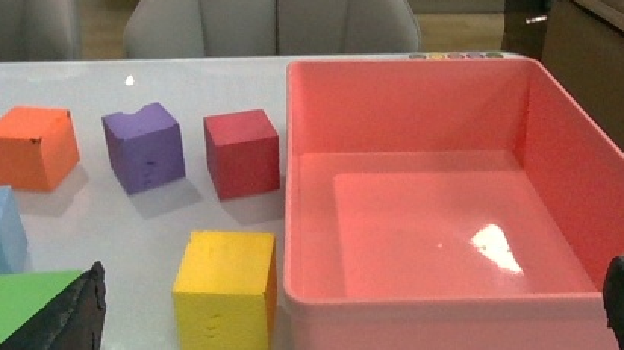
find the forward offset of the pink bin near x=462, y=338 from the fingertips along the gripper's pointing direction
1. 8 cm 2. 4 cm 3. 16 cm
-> 3
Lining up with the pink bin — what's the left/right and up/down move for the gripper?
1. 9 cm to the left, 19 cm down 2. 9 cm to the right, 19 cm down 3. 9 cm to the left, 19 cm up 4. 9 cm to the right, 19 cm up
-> 2
